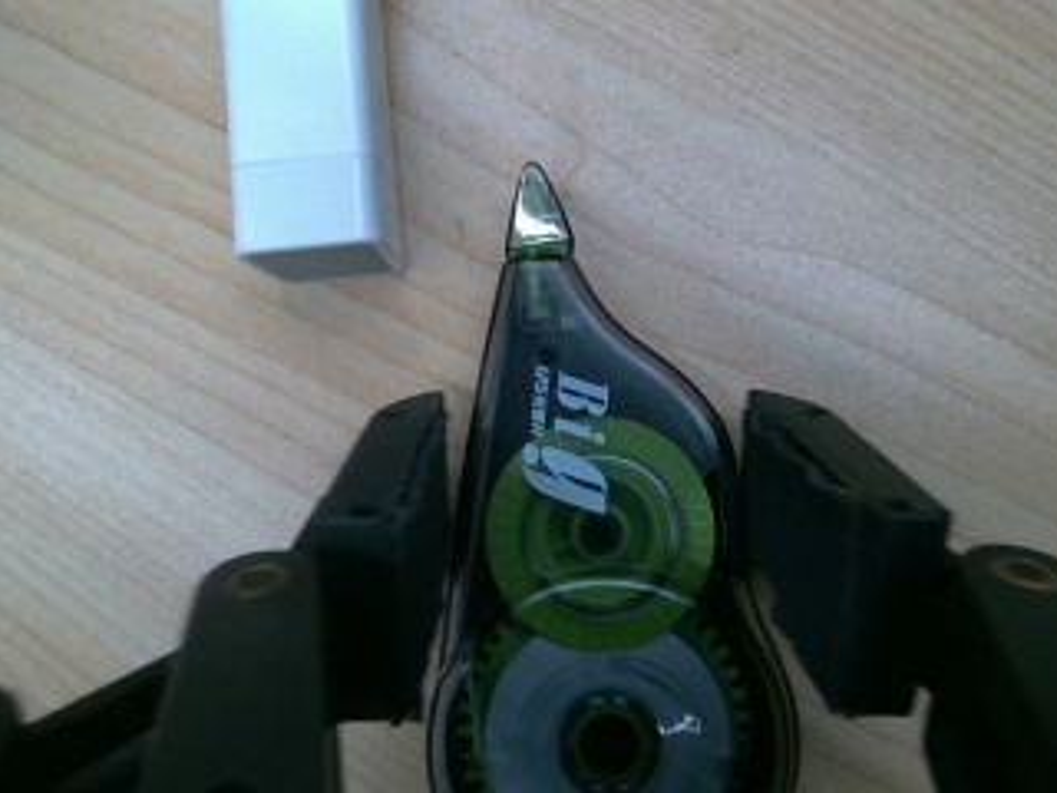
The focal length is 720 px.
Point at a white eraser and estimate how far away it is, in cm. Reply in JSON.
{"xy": [305, 44], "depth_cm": 9.4}
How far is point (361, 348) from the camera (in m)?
0.112
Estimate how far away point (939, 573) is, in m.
0.067
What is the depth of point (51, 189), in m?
0.114
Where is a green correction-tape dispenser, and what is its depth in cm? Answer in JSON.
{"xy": [616, 685], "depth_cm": 8.0}
